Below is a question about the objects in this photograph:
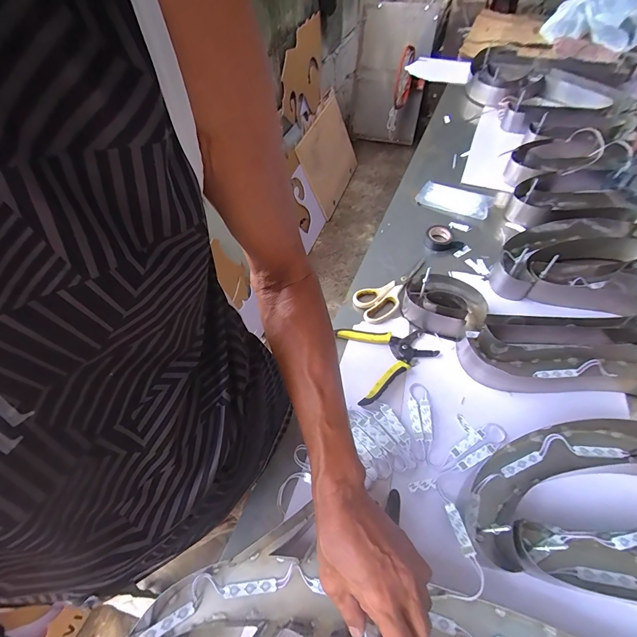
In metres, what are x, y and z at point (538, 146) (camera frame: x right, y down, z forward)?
(0.562, -0.438, 0.871)

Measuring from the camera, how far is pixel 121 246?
171 mm

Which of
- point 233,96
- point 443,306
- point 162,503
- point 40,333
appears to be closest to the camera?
point 40,333

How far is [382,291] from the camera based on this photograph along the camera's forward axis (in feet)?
2.08

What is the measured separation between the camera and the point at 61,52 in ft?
0.41

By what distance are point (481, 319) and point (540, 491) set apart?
0.27 meters

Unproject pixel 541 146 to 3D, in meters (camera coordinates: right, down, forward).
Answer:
(0.572, -0.440, 0.873)

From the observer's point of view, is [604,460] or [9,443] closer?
[9,443]

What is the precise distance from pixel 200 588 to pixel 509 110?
4.302 feet

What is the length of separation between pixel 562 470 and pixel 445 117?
1.07m

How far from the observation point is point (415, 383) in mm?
522

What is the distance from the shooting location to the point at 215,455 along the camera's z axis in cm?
27.6

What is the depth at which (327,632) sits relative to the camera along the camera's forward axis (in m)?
0.36

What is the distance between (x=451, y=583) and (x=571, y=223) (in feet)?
2.27

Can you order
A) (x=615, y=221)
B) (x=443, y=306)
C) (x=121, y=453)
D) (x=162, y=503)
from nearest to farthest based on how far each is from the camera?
(x=121, y=453), (x=162, y=503), (x=443, y=306), (x=615, y=221)

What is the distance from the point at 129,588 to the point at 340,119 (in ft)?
8.53

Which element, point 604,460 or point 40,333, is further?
point 604,460

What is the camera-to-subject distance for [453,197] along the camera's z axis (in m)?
0.81

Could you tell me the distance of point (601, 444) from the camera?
0.46m

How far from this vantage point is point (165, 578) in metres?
0.43

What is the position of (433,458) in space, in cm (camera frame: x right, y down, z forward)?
(15.5, 18.9, 45.9)

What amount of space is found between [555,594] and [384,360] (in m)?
0.33

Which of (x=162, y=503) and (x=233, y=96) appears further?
(x=162, y=503)
